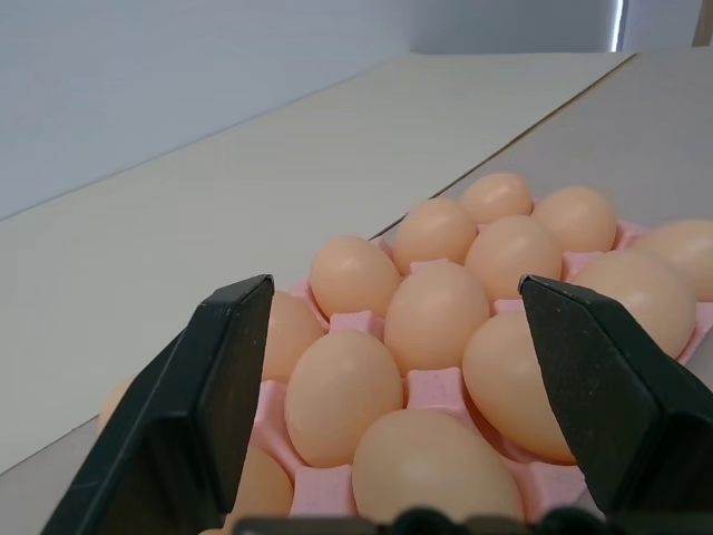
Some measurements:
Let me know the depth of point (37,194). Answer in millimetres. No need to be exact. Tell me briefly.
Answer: That's 478 millimeters.
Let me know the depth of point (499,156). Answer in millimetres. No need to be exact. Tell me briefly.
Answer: That's 364 millimeters.
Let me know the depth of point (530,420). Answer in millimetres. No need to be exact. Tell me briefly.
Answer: That's 118 millimeters.
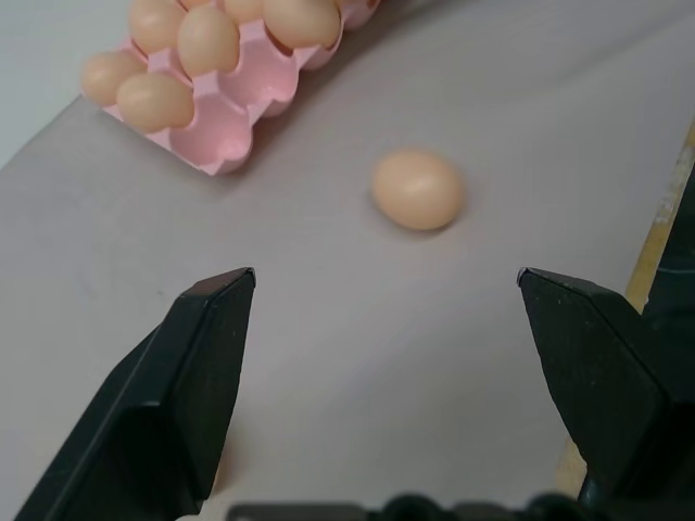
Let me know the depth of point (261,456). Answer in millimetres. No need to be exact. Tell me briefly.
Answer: That's 192 millimeters.
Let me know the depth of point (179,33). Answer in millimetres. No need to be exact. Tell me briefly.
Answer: That's 258 millimeters.
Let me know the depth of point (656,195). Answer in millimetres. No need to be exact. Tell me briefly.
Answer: That's 213 millimeters.
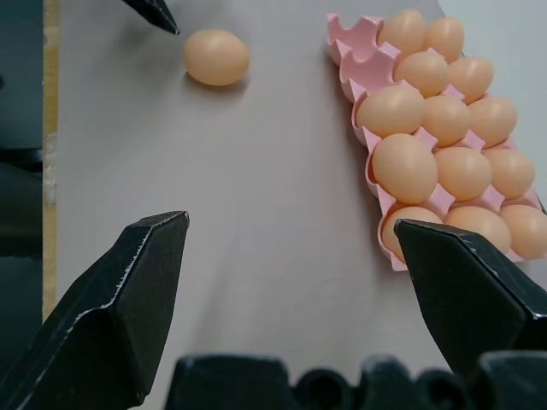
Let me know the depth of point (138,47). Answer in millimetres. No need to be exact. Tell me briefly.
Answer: That's 258 millimeters.
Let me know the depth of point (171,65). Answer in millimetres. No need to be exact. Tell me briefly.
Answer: That's 259 millimeters.
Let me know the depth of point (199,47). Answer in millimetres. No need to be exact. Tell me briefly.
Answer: That's 237 millimeters.
